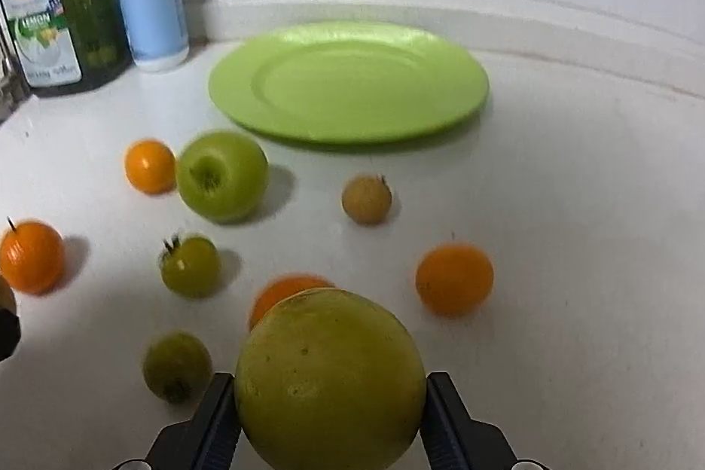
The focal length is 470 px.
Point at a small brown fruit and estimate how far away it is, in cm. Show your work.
Location: (365, 199)
Endpoints: (340, 200), (393, 200)
Span in pixels = 393 - 340 = 53 px
True span ≈ 2.8 cm
Distance = focal length × true span / span in pixels = 470 × 2.8 / 53 = 24.8 cm
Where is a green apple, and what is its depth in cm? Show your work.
Location: (221, 175)
Endpoints: (218, 223), (226, 129)
Span in pixels = √((226 - 218)² + (223 - 129)²) = 94 px
True span ≈ 5.0 cm
Distance = focal length × true span / span in pixels = 470 × 5.0 / 94 = 25.0 cm
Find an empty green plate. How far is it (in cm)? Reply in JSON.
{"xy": [347, 81], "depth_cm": 36.3}
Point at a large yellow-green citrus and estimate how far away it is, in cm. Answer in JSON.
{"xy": [331, 387], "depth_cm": 9.7}
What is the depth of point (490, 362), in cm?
19.2
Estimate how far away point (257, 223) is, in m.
0.26
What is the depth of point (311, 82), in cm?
36.4
